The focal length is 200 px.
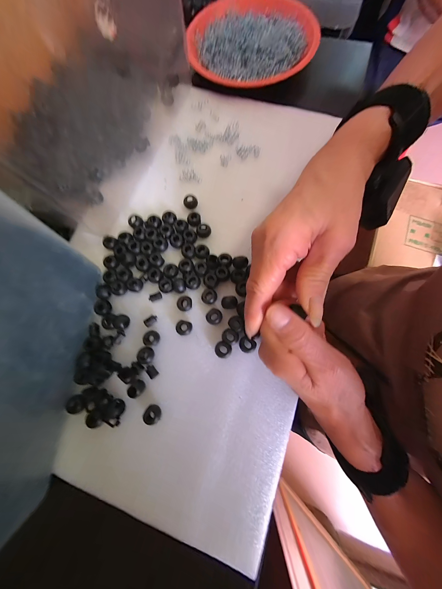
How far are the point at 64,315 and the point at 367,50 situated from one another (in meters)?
0.67

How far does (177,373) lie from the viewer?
236 mm

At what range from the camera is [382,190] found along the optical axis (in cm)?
18.7

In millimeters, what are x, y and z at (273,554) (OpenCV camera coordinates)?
(123, 610, 472)

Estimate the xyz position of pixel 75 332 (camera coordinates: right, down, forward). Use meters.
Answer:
(-0.164, 0.043, 0.227)

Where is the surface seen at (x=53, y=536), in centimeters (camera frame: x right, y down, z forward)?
(-23.8, 34.4, 28.6)

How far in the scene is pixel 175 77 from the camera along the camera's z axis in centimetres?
33.5

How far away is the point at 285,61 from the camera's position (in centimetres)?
33.0

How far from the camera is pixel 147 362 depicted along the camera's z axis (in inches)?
9.18

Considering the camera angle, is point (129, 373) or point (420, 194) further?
point (420, 194)

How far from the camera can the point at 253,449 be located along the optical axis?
21.7cm

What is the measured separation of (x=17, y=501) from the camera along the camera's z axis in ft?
0.68

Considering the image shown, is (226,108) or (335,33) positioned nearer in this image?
(226,108)

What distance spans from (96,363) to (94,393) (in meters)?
0.04

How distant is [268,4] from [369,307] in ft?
1.94

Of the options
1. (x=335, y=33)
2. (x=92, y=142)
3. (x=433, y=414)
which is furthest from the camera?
(x=335, y=33)

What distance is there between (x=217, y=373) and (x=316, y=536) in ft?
4.92

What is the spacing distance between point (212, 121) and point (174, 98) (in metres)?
0.08

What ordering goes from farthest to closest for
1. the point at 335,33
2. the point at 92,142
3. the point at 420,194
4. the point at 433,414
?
the point at 420,194, the point at 335,33, the point at 92,142, the point at 433,414

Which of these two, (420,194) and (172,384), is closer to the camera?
(172,384)

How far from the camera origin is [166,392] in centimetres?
23.2

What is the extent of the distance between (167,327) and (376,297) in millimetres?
354

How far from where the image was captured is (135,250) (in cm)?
26.0
